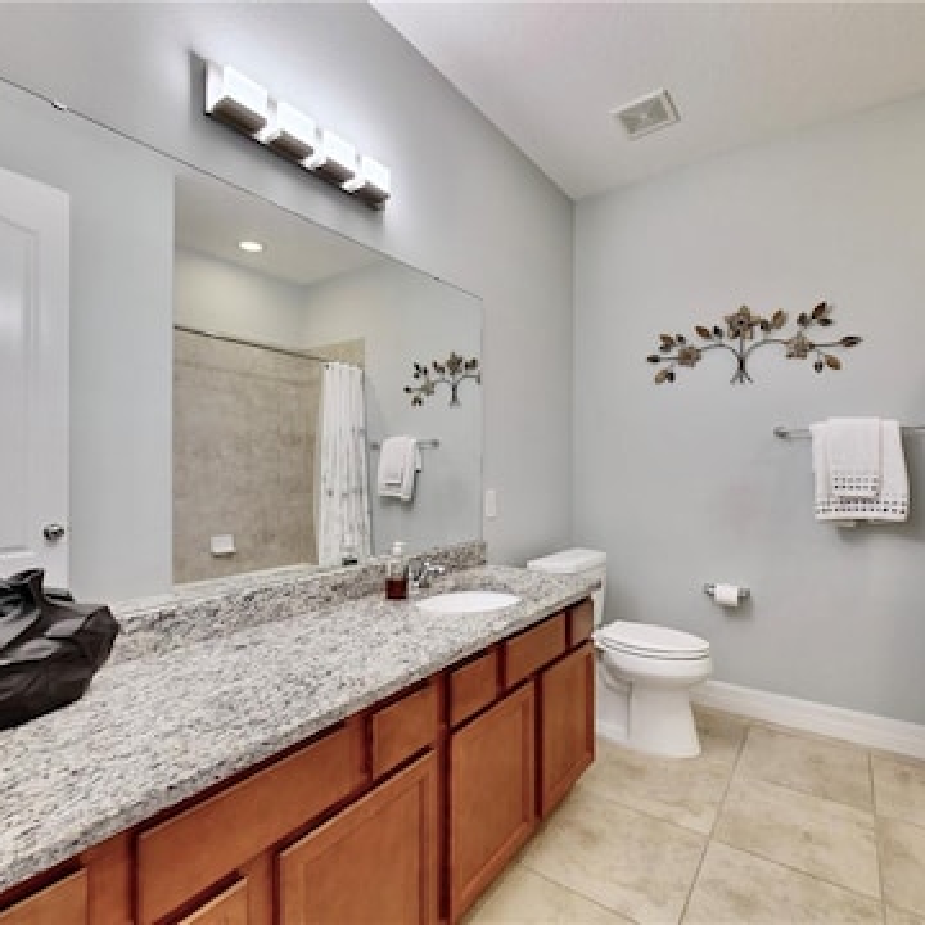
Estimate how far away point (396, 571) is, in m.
1.759
